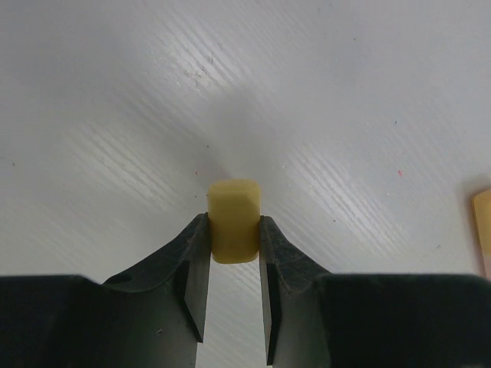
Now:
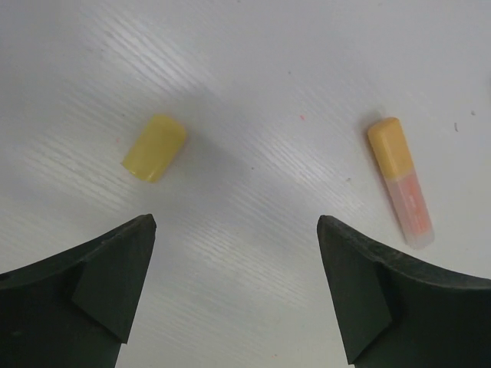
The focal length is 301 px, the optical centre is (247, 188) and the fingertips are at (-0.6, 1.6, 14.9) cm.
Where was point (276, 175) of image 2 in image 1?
[358, 232]
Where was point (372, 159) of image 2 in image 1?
[470, 228]
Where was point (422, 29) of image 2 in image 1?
out of view
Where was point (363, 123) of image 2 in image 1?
[467, 186]
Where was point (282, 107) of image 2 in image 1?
[380, 159]
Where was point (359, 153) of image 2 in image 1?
[456, 219]
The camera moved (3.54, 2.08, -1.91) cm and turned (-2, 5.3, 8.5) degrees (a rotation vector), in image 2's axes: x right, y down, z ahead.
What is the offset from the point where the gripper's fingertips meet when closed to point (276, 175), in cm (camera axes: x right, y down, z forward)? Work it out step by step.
Match in image 1: (358, 232)
Lens distortion: small
Without the rotation = (358, 232) rotated by (2, -5.3, -8.5) degrees = (331, 206)
Parallax in x = 331 - 276 = 55 px
Pixels from centre = 331 - 247 = 84 px
Depth = (focal length * move right - pixels from centre * move ahead) / parallax = (301 * 3.54 - 84 * (-1.91)) / 55 = (1065.54 - (-160.44)) / 55 = 1225.98 / 55 = 22.3 cm
Right of the camera = (x - centre x) * depth / focal length = (276 - 247) * 22.3 / 301 = 2.1 cm
Down from the camera = (y - centre y) * depth / focal length = (175 - 188) * 22.3 / 301 = -1.0 cm
Offset = (right, down, depth) - fingertips = (2.1, -1.0, 22.3) - (-0.6, 1.6, 14.9) = (2.7, -2.6, 7.4) cm
Would closing now pinch that exact spot? no
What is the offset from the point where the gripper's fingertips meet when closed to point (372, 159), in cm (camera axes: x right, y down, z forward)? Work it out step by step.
Match in image 1: (470, 228)
Lens distortion: small
Without the rotation = (470, 228) rotated by (2, -5.3, -8.5) degrees = (432, 186)
Parallax in x = 432 - 372 = 60 px
Pixels from centre = 432 - 247 = 185 px
Depth = (focal length * move right - pixels from centre * move ahead) / parallax = (301 * 3.54 - 185 * (-1.91)) / 60 = (1065.54 - (-353.35)) / 60 = 1418.89 / 60 = 23.6 cm
Right of the camera = (x - centre x) * depth / focal length = (372 - 247) * 23.6 / 301 = 9.8 cm
Down from the camera = (y - centre y) * depth / focal length = (159 - 188) * 23.6 / 301 = -2.3 cm
Offset = (right, down, depth) - fingertips = (9.8, -2.3, 23.6) - (-0.6, 1.6, 14.9) = (10.4, -3.9, 8.7) cm
Would closing now pinch that exact spot? no
